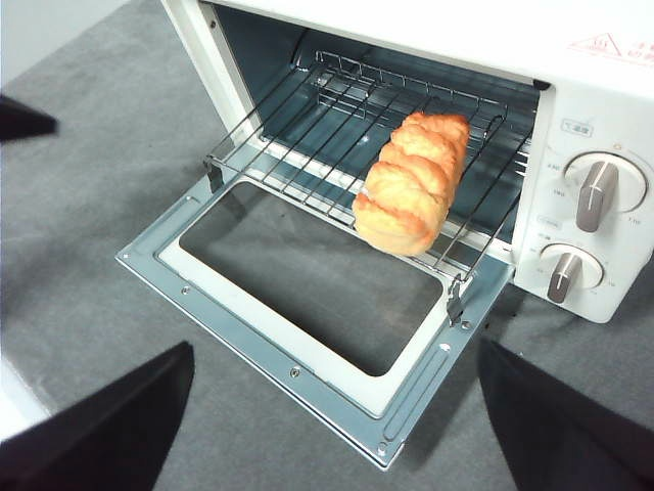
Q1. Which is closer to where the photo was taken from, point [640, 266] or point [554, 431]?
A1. point [554, 431]

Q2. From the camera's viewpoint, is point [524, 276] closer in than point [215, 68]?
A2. yes

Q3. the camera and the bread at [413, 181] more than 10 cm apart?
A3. yes

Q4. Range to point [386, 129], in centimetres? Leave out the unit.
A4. 47.1

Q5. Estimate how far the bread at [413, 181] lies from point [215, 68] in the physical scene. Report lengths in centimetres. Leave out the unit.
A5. 21.9

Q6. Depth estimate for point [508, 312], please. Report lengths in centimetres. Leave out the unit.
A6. 36.1

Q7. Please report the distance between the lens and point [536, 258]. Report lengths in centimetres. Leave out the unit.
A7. 30.2

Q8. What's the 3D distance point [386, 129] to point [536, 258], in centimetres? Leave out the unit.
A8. 22.5

